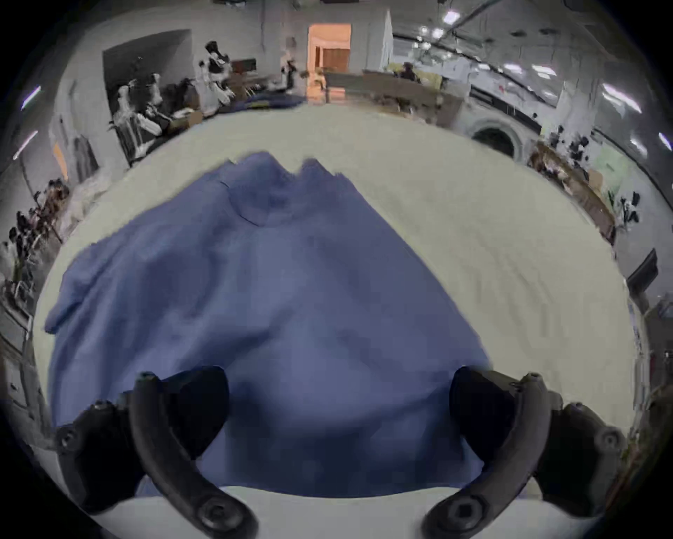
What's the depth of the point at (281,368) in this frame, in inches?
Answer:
3.9 in
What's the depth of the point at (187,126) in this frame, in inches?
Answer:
59.1 in
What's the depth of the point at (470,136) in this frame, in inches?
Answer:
33.3 in
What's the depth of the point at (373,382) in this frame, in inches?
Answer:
3.8 in
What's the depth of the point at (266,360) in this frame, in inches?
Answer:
4.0 in
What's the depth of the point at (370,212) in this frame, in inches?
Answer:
6.7 in
